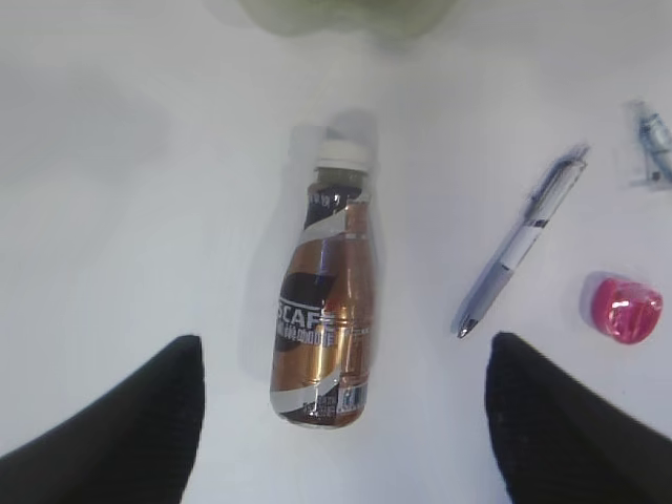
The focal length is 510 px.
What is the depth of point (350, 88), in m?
0.327
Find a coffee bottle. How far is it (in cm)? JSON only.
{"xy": [327, 316], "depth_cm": 28.2}
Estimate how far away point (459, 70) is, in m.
0.330
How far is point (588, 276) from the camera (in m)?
0.347
